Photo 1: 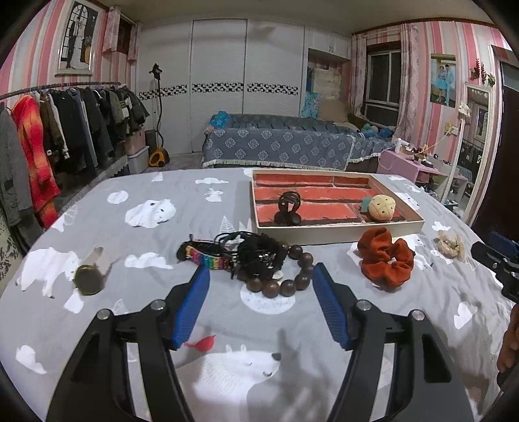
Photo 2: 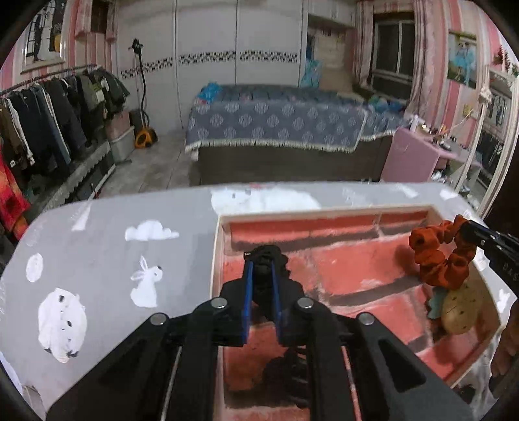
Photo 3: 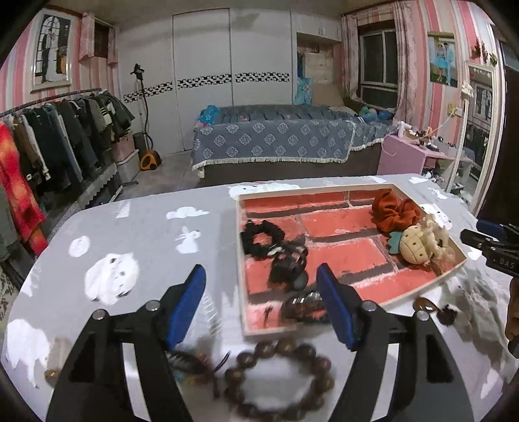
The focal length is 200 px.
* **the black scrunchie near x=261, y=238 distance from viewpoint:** 29.3cm
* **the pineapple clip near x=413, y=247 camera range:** 21.2cm
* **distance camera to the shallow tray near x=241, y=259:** 22.2cm
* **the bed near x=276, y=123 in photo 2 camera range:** 121.3cm
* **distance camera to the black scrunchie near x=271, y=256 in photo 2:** 12.6cm
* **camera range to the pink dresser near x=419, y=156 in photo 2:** 117.2cm
